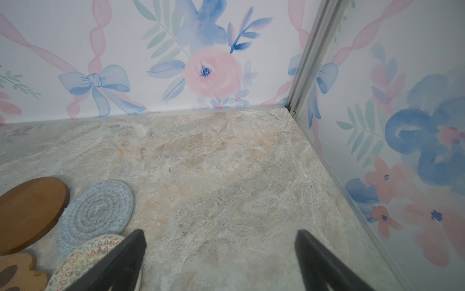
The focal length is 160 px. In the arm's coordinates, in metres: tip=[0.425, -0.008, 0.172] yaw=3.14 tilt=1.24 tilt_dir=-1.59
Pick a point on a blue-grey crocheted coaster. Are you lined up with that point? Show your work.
Blue-grey crocheted coaster: pixel (97, 213)
Spot straight below the gripper: (215, 280)
Offset right in the picture ≈ -0.183 m
Offset up in the picture ≈ 0.079 m
Picture right, in the arm's axes = (cos(yaw), sin(yaw)) = (cos(3.14), sin(3.14)) = (-1.000, 0.002)
Picture up, in the arm's axes = (-sin(yaw), cos(yaw)) = (-0.002, -1.000)
Move = offset right × picture right + offset up × picture up = -0.183 × (-1.000, 0.002) + 0.079 × (-0.002, -1.000) = (0.183, -0.079) m
Goal = tip + move = (0.425, -0.008) + (0.183, -0.079) = (0.608, -0.087) m
Distance to move = √(0.183² + (-0.079)²) = 0.199 m
Lined up (within 0.02 m)? 0.199 ≥ 0.02, so no
